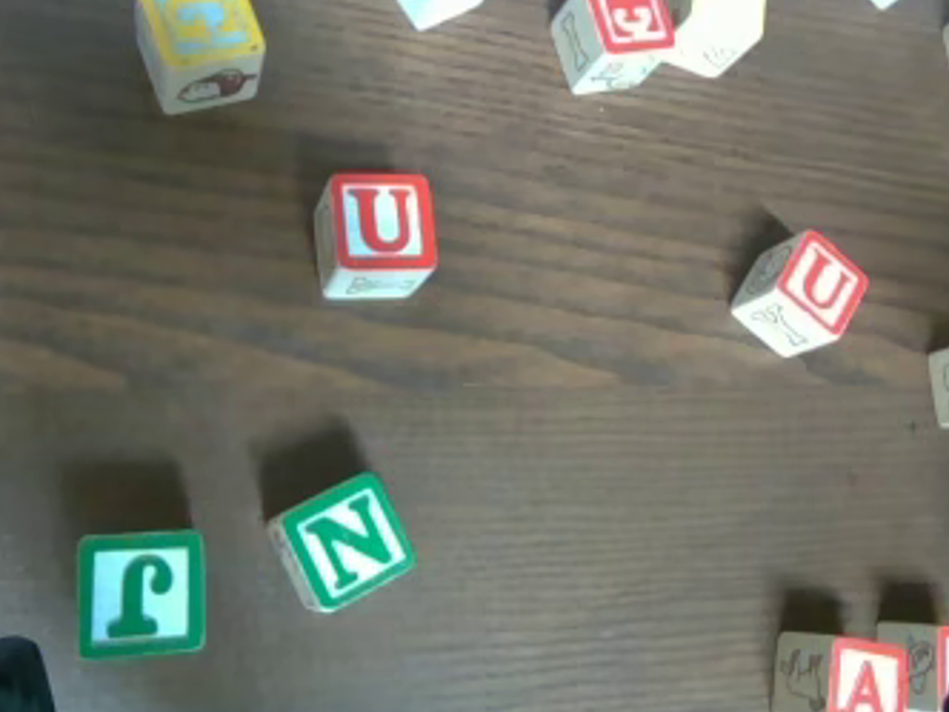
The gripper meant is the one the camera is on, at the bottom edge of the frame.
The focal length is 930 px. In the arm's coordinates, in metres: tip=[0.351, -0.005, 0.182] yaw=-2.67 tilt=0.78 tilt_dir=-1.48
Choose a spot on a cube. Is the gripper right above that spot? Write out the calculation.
Cube: pixel (344, 539)
Where the gripper would land: (260, 640)
Error right in the image: about 0.017 m
Error up in the image: about 0.027 m
Image right, in the arm's axes = (cos(yaw), sin(yaw)) = (cos(-2.67), sin(-2.67)) = (-0.891, -0.454)
Image up, in the arm's axes = (-sin(yaw), cos(yaw)) = (0.454, -0.891)
Move = error right * image right + error up * image up = 0.017 * (-0.891, -0.454) + 0.027 * (0.454, -0.891) = (-0.003, -0.032) m
Goal = tip + move = (0.351, -0.005) + (-0.003, -0.032) = (0.348, -0.037) m
Distance to move = sqrt((-0.003)^2 + (-0.032)^2) = 0.032 m
Lined up (within 0.02 m)? 0.032 >= 0.02, so no
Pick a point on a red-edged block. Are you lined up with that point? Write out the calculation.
Red-edged block: pixel (870, 664)
Where the gripper would land: (260, 640)
Error right in the image: about 0.190 m
Error up in the image: about -0.007 m
Image right, in the arm's axes = (cos(yaw), sin(yaw)) = (cos(-2.67), sin(-2.67)) = (-0.891, -0.454)
Image up, in the arm's axes = (-sin(yaw), cos(yaw)) = (0.454, -0.891)
Move = error right * image right + error up * image up = 0.190 * (-0.891, -0.454) + (-0.007) * (0.454, -0.891) = (-0.172, -0.080) m
Goal = tip + move = (0.351, -0.005) + (-0.172, -0.080) = (0.179, -0.085) m
Distance to move = sqrt((-0.172)^2 + (-0.080)^2) = 0.190 m
Lined up (within 0.02 m)? 0.190 >= 0.02, so no
